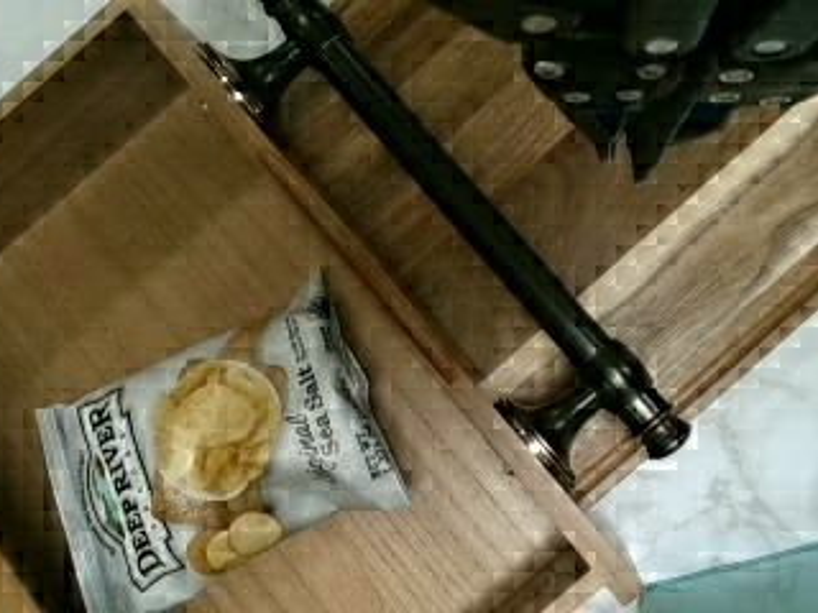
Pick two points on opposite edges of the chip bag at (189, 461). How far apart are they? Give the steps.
Physical span: about 17.1 cm
Endpoints: (63, 516), (366, 386)
Span in the image = sqrt((366 - 63)^2 + (516 - 386)^2) = 330 px
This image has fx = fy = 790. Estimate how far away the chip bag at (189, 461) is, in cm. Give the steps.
Distance from the camera = focal length * physical span / span in the image = 790 * 17.1 / 330 = 40.9 cm
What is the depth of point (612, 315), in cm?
43.9
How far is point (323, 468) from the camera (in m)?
0.379
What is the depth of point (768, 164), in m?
0.439
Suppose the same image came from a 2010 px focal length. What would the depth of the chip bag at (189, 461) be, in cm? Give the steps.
Distance from the camera = focal length * physical span / span in the image = 2010 * 17.1 / 330 = 104.2 cm
